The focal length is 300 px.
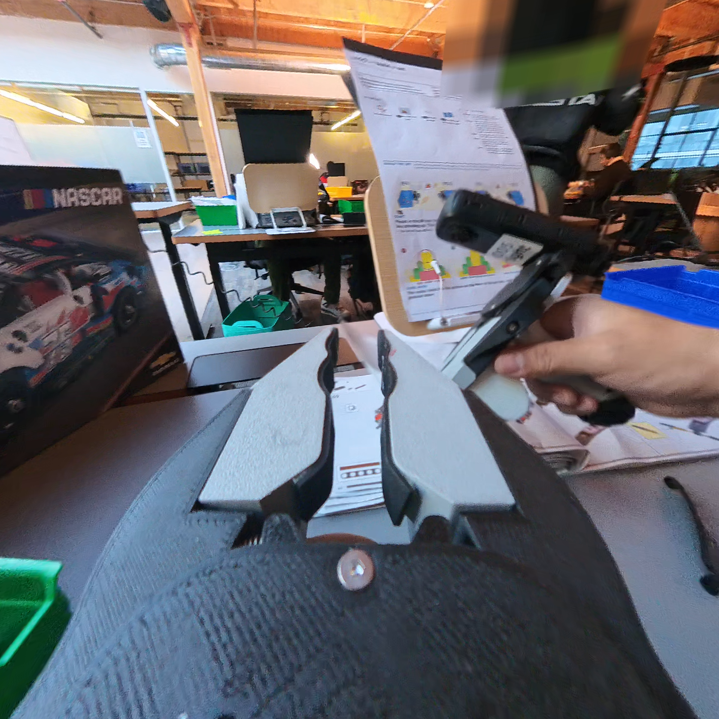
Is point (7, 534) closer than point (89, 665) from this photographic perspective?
No

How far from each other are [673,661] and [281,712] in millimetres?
282

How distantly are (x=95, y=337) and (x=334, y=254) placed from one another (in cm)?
144.9

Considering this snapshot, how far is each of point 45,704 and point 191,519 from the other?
0.026 m

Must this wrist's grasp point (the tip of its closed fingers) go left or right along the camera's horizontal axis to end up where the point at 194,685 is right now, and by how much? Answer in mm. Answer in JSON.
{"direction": "left", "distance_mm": 21}

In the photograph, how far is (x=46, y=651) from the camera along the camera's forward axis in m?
0.131

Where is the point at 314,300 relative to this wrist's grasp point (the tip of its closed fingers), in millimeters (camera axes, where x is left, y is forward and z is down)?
(410, 2592, -522)

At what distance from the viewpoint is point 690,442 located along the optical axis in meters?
0.331

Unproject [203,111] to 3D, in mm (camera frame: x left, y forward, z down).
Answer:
(2459, 4767, -3921)

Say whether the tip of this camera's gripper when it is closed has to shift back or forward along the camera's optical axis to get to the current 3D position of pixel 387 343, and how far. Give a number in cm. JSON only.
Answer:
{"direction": "back", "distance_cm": 3.3}

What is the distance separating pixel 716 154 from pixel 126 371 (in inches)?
303.82

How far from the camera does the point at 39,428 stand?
1.037 feet

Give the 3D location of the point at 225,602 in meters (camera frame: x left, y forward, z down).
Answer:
(0.020, 0.046, 0.037)

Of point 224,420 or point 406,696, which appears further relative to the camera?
point 224,420

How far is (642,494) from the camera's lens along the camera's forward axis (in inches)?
10.95

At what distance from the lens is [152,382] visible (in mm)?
431

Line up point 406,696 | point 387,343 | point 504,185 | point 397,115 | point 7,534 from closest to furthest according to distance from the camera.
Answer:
point 406,696 → point 387,343 → point 7,534 → point 397,115 → point 504,185

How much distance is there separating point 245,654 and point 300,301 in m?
2.811

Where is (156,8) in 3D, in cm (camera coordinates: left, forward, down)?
(272.4, 405.2, -471.1)

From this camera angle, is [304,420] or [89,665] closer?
[89,665]

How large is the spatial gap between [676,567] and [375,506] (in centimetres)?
22.8

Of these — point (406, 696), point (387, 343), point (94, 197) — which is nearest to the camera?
point (406, 696)

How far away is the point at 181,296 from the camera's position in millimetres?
1779

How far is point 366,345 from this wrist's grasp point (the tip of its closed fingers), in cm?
38.5

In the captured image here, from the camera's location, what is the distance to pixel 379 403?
1.264ft

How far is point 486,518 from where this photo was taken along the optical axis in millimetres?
61

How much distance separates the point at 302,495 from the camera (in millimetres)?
69
